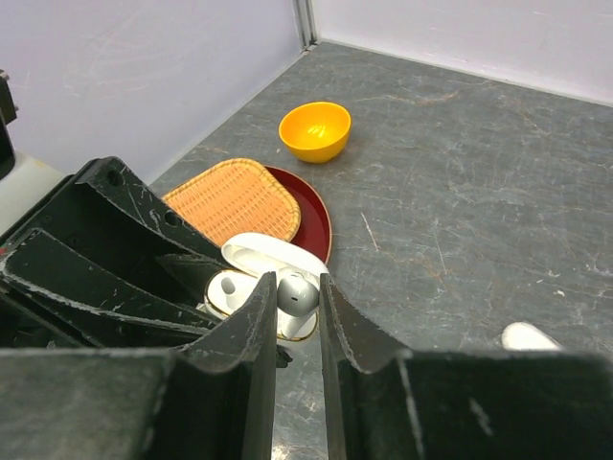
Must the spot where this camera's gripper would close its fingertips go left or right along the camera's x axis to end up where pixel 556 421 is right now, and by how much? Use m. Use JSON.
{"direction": "right", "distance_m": 0.023}

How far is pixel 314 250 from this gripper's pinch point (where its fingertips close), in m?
0.352

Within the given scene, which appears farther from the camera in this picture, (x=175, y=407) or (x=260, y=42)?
(x=260, y=42)

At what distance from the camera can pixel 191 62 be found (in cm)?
69.1

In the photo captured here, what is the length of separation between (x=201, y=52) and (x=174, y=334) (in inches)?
26.26

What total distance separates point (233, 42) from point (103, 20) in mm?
257

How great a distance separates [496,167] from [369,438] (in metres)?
0.569

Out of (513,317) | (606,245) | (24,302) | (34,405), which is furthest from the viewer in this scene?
(606,245)

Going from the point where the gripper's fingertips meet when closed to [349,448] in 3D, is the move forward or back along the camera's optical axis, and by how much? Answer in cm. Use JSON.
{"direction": "back", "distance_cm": 8.7}

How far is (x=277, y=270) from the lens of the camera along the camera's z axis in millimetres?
174

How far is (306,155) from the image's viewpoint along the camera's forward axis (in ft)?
1.844

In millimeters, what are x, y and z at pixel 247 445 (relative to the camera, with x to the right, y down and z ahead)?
(-10, 37, 64)

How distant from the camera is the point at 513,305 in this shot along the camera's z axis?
41.7 centimetres

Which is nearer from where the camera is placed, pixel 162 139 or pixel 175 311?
pixel 175 311

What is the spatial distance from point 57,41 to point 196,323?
55.4 centimetres

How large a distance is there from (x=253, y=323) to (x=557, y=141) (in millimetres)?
614

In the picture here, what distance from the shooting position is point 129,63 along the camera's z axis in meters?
0.606

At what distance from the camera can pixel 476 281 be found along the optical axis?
44.1 cm

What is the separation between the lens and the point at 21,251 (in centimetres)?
14.2

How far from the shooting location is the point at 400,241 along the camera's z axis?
49.1cm

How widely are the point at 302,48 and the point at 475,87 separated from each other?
0.438m

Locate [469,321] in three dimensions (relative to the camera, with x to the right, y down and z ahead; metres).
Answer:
(0.184, 0.101, 0.415)

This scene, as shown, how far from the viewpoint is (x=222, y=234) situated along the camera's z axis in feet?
1.751

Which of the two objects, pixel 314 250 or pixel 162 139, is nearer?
pixel 314 250

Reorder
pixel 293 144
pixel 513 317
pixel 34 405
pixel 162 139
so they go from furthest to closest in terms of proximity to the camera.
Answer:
pixel 162 139, pixel 293 144, pixel 513 317, pixel 34 405

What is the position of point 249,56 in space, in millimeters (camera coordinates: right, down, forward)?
(-117, -371, 791)

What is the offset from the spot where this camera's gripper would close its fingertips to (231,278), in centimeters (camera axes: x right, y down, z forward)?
(-3.2, 0.1, 2.4)
